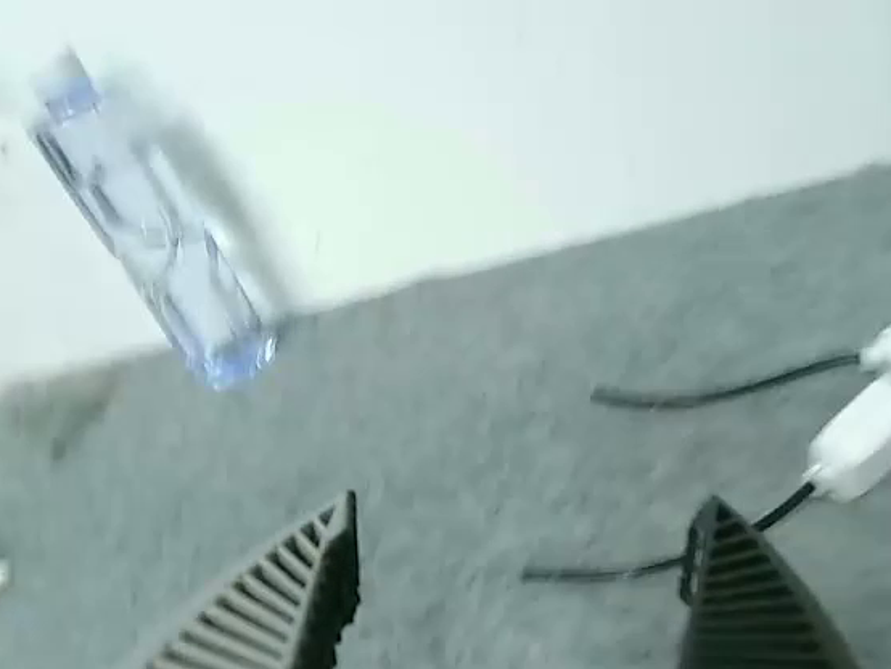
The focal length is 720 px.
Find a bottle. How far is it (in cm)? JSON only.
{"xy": [172, 245], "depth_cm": 47.4}
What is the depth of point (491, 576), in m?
0.326
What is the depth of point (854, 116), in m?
0.465
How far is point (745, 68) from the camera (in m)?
0.452
